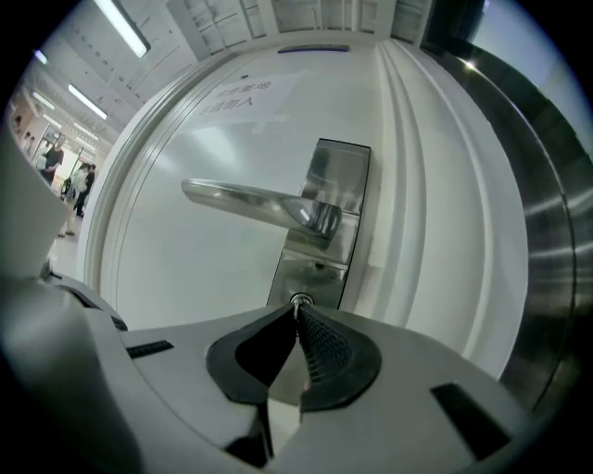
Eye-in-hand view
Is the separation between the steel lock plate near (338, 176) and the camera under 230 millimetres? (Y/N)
Y.

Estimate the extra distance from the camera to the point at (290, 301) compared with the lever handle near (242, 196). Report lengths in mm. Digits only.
35

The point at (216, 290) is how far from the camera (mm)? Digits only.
148

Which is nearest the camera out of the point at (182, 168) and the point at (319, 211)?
point at (319, 211)

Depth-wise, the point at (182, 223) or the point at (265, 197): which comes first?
point at (265, 197)

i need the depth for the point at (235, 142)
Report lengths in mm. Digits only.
195

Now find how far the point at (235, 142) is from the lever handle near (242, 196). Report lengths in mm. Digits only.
182

